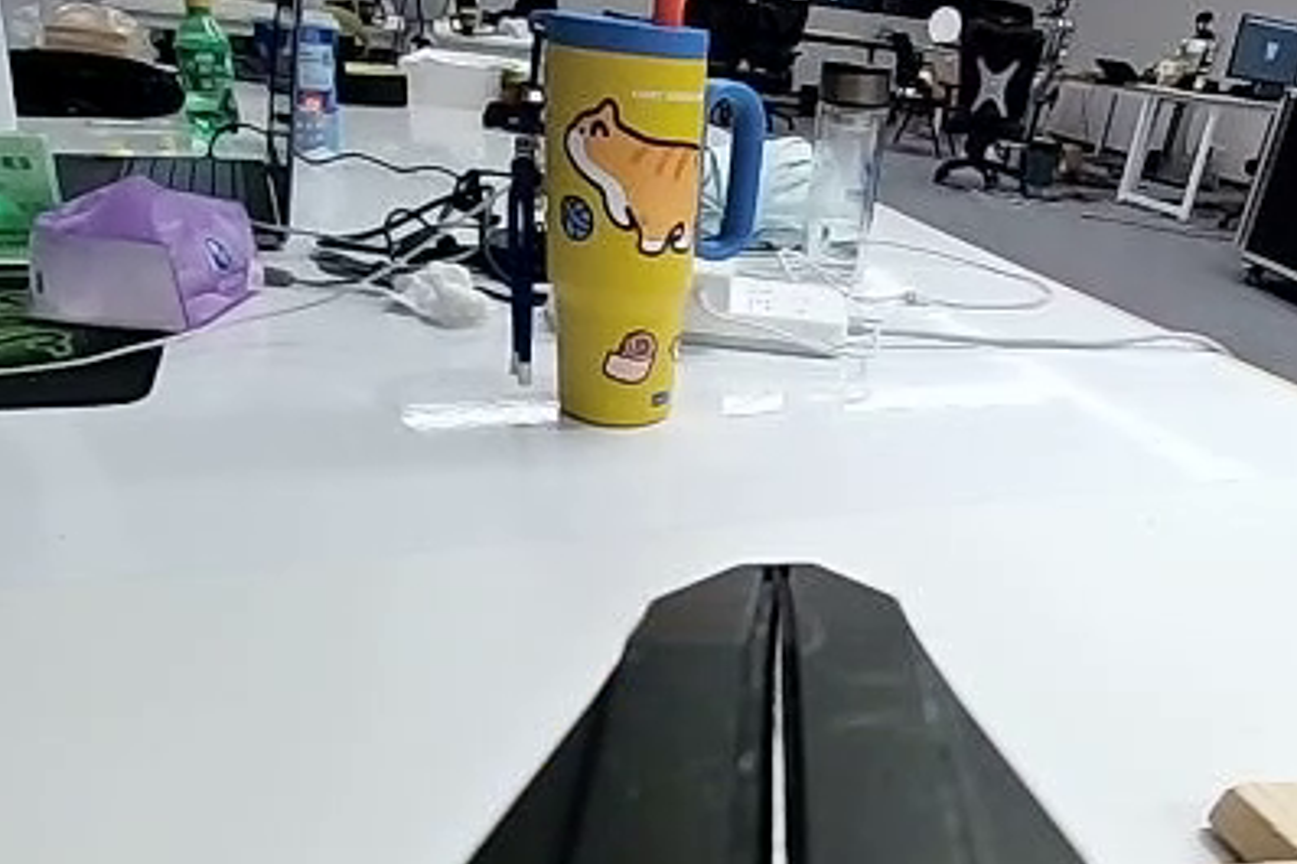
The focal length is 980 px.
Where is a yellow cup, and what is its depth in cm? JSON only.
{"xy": [630, 89], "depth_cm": 48.2}
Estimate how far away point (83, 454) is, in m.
0.467
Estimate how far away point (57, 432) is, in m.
0.487
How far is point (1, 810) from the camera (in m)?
0.273
